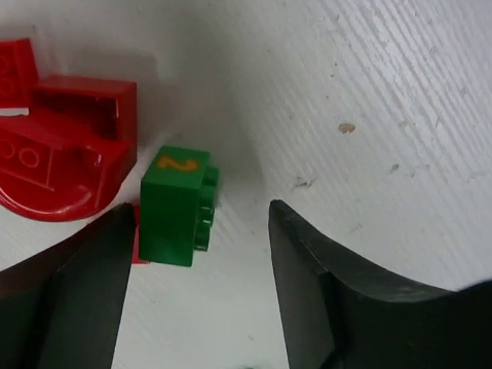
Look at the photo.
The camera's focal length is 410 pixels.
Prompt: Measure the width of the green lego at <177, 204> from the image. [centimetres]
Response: I'd estimate 2.5 centimetres.

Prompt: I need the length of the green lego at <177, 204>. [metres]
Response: Probably 0.043 metres.

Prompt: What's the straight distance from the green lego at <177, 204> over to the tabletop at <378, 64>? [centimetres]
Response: Roughly 8.2 centimetres.

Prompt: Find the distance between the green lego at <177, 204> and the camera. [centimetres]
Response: 13.1 centimetres.

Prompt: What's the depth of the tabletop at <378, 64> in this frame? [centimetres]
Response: About 13.7 centimetres.

